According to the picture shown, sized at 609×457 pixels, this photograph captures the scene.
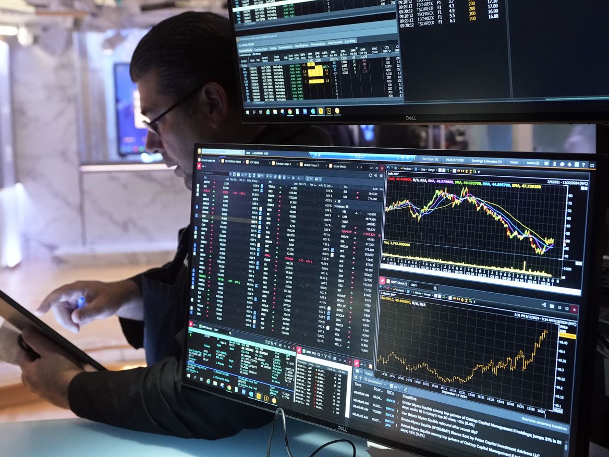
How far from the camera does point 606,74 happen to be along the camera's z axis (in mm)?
756

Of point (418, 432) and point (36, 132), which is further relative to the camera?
point (36, 132)

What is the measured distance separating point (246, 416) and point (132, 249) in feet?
16.4

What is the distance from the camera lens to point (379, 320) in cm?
77

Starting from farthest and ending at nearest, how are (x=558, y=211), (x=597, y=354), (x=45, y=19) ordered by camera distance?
1. (x=45, y=19)
2. (x=597, y=354)
3. (x=558, y=211)

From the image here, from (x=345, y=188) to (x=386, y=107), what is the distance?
0.23 m

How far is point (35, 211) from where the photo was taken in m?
5.83

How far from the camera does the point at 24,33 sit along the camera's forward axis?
5420 mm

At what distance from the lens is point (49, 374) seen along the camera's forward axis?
43.7 inches

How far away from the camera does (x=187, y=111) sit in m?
1.30

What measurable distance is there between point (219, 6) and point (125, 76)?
4.91 feet

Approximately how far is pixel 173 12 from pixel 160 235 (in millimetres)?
2139

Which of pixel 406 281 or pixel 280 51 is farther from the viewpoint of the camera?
pixel 280 51

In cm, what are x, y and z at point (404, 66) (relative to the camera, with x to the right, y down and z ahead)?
(15, -25, 92)

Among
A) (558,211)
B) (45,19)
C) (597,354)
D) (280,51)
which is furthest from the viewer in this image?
(45,19)

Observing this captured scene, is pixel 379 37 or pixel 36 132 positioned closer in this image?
pixel 379 37

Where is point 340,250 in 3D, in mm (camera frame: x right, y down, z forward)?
(49, 30, 803)

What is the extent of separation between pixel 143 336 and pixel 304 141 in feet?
2.62

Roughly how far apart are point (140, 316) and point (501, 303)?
1.08 meters

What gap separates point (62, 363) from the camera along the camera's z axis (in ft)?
3.71

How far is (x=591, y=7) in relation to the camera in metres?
0.74

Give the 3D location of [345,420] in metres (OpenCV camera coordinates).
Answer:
(0.05, 0.25, 0.79)

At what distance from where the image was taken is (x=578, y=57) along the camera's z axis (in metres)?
0.77
